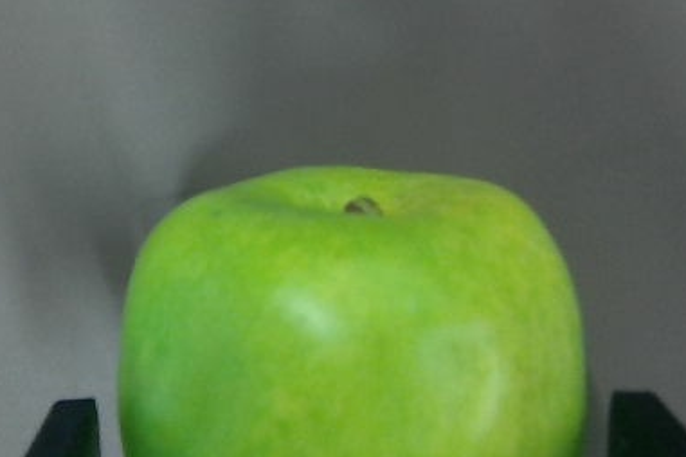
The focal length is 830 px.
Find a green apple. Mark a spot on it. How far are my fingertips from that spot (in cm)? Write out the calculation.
Where the fingertips would meet: pixel (348, 414), depth ≈ 16.0 cm
Green apple: pixel (353, 367), depth ≈ 11.3 cm
Forward = object depth - fingertip depth = 11.3 - 16.0 = -4.7 cm
Right of the fingertips ≈ -0.3 cm
Down from the fingertips ≈ -2.3 cm
Straight-line distance = √(forward² + right² + down²) = √((-4.7)² + (-0.3)² + (-2.3)²) = 5.2 cm
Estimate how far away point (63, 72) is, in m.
0.190
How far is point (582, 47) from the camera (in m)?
0.187
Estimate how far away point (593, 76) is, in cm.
18.7
